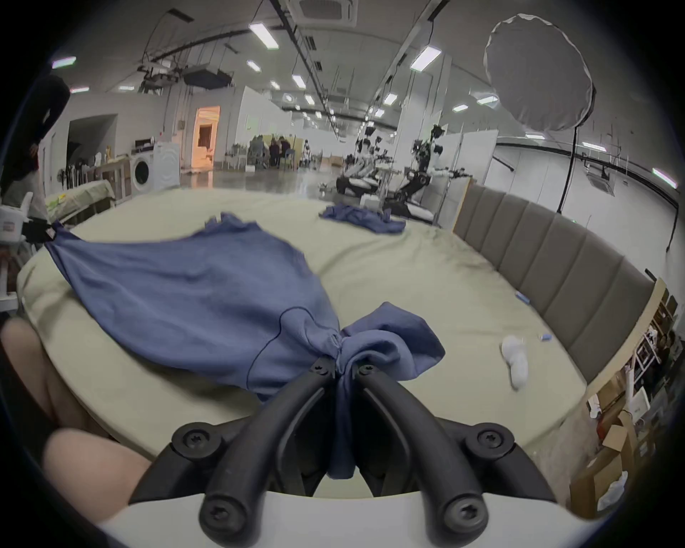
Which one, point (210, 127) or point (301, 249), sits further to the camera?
point (210, 127)

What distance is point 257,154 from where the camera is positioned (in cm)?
555.3

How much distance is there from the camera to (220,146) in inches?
210.36

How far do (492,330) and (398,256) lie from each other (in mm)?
342

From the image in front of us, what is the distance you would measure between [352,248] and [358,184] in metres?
3.714

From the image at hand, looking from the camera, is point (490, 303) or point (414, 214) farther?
point (414, 214)

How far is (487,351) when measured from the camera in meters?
0.317

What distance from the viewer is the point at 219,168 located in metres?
5.552

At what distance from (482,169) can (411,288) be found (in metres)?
2.734

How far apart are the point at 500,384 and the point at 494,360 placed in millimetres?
58

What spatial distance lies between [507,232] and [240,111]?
7.843 meters

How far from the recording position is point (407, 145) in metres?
5.101

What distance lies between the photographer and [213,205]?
0.714m

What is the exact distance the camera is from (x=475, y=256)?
0.817 metres

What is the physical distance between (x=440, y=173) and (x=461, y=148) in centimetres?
117.8

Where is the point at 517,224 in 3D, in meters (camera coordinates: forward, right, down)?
(0.638, 0.744, -0.212)

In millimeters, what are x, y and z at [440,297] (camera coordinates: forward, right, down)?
(455, 239, 55)

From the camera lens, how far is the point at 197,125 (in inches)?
187.19

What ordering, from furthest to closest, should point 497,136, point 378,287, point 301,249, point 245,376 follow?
point 497,136, point 301,249, point 378,287, point 245,376

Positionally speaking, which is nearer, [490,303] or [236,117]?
[490,303]

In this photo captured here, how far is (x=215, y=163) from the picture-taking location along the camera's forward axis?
560.3 cm

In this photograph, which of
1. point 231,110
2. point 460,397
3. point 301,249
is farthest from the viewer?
point 231,110

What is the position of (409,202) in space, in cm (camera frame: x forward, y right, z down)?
(265.9, 94.5, -101.0)
